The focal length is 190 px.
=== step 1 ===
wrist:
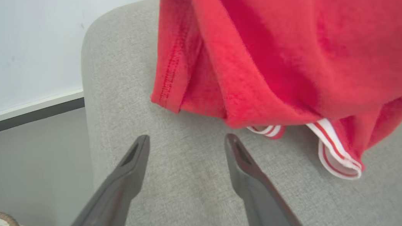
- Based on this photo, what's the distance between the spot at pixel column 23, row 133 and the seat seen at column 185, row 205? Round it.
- 59 centimetres
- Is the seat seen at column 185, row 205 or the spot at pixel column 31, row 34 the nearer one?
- the seat seen at column 185, row 205
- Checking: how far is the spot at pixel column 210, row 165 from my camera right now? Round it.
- 14 centimetres
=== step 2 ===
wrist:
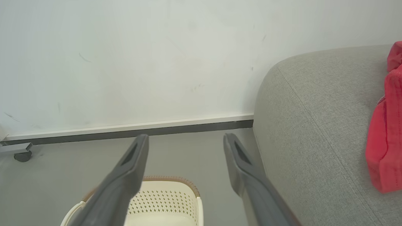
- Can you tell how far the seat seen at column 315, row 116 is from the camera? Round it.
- 32 centimetres
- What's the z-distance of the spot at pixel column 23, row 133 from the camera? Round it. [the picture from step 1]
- 48 centimetres
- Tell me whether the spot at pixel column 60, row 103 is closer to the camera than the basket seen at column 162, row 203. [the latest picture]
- no
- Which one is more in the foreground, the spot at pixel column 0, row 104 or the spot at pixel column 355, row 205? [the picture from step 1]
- the spot at pixel column 355, row 205
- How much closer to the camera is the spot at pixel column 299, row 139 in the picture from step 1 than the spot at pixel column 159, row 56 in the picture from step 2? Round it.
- 48 centimetres
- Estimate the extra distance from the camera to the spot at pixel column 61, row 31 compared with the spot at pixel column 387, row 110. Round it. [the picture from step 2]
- 34 centimetres
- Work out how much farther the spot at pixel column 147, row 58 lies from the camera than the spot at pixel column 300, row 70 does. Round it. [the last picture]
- 20 centimetres
